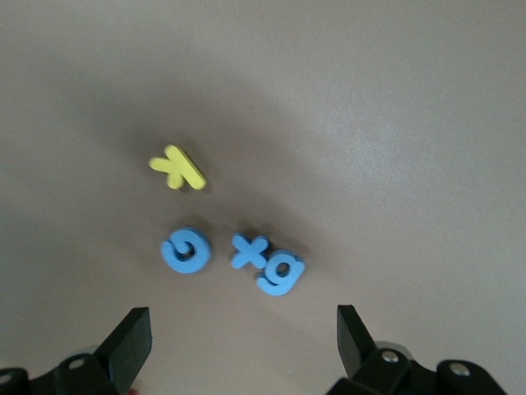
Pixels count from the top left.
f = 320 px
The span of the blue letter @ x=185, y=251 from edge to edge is 0.032 m.
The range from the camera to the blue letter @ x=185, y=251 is 0.221 m.
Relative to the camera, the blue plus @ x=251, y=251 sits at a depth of 0.219 m.
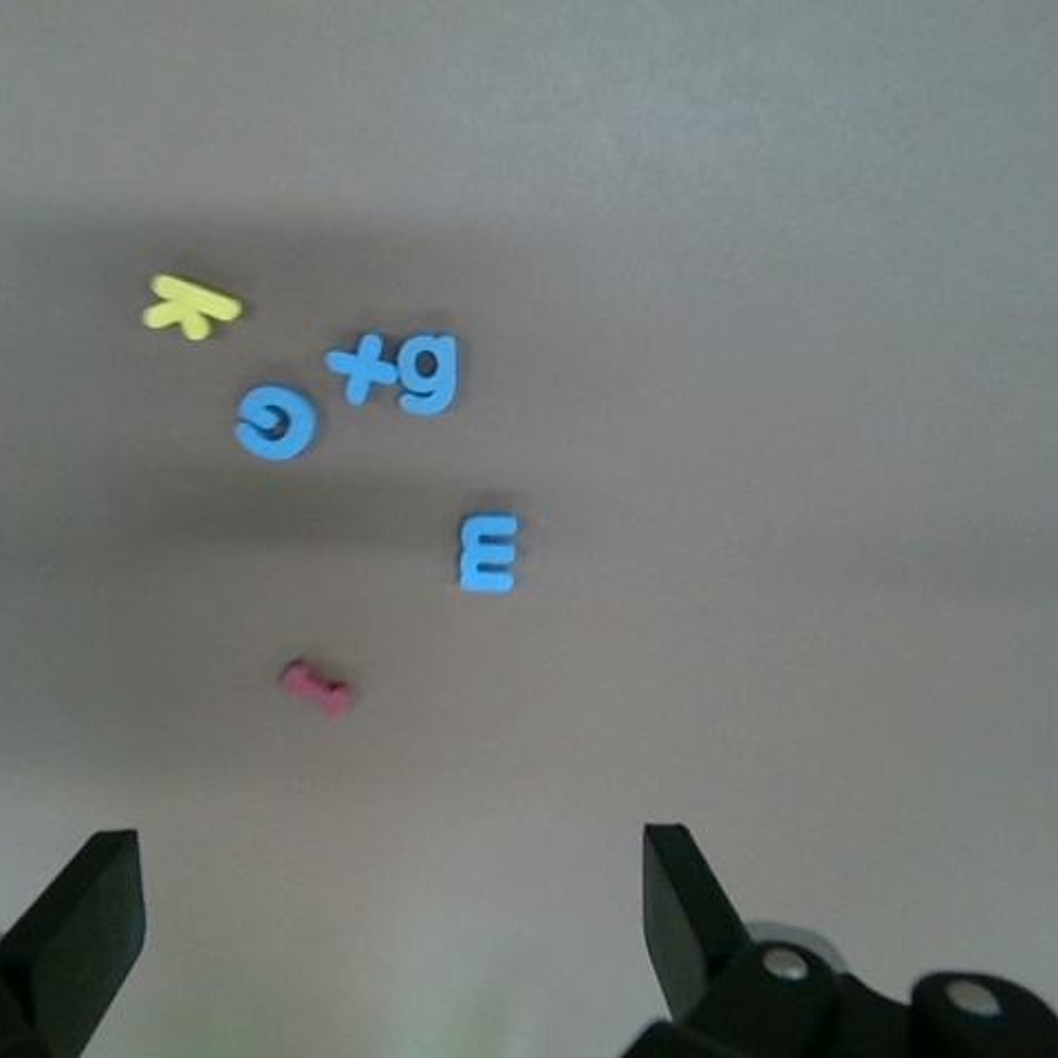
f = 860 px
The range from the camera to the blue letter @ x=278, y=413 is 0.362 m.
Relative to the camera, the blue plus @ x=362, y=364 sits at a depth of 0.349 m.
